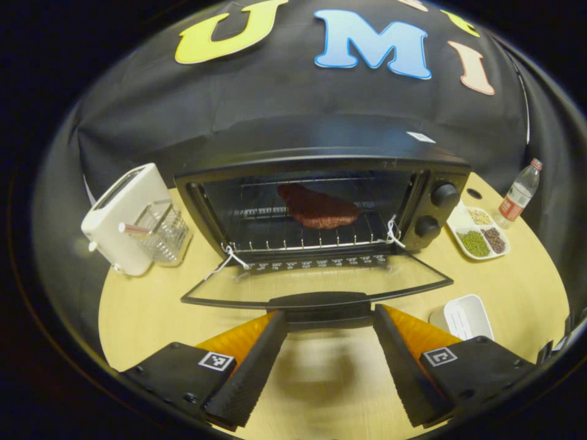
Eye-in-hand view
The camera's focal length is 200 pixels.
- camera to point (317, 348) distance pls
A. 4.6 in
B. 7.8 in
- B. 7.8 in
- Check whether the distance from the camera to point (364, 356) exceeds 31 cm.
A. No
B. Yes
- A. No
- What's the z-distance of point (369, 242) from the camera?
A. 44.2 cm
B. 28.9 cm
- B. 28.9 cm
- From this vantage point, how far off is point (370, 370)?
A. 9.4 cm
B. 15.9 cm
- B. 15.9 cm
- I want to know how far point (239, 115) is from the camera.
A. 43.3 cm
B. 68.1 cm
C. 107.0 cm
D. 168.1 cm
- A. 43.3 cm
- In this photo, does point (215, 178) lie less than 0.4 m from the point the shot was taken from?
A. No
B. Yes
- B. Yes
